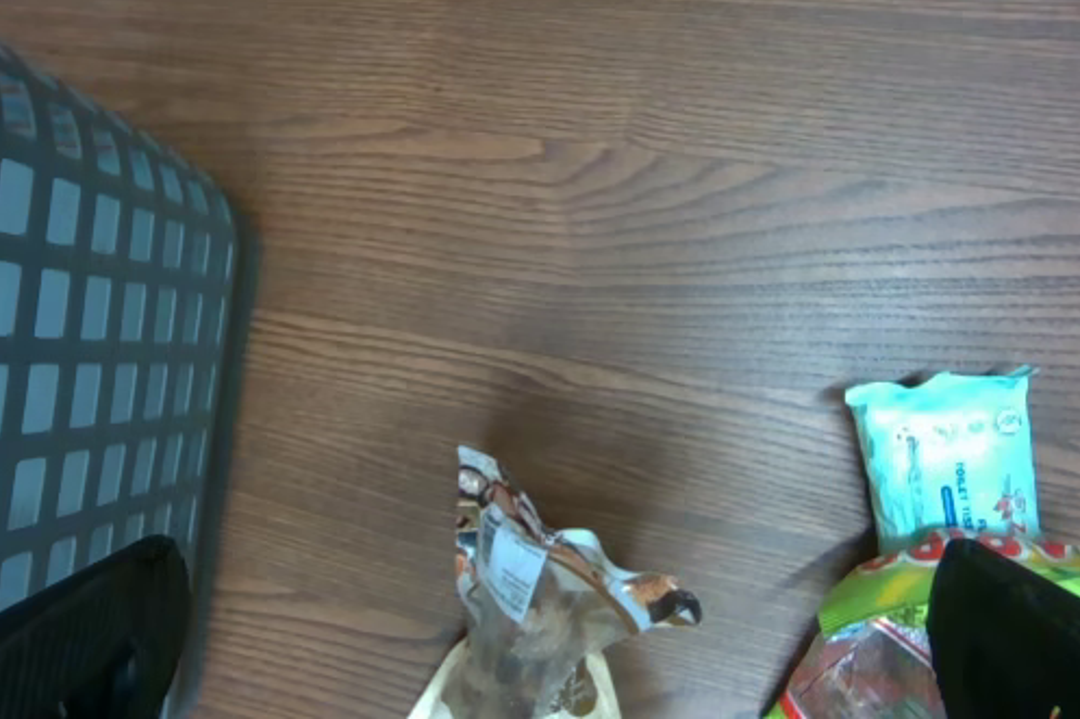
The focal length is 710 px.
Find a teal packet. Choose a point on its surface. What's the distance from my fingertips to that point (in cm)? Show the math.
Where the fingertips would meet: pixel (541, 580), depth ~ 9.5 cm
Teal packet: pixel (946, 448), depth ~ 32.4 cm
Forward = object depth - fingertip depth = 32.4 - 9.5 = 22.9 cm
Right of the fingertips ~ 18.5 cm
Down from the fingertips ~ 2.1 cm
Straight-line distance = sqrt(forward**2 + right**2 + down**2) = sqrt(22.9**2 + 18.5**2 + 2.1**2) = 29.5 cm
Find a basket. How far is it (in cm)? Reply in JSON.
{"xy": [1, 329], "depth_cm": 24.1}
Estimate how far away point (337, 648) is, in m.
0.41
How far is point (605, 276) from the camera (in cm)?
39.2
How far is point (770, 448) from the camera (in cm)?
37.1
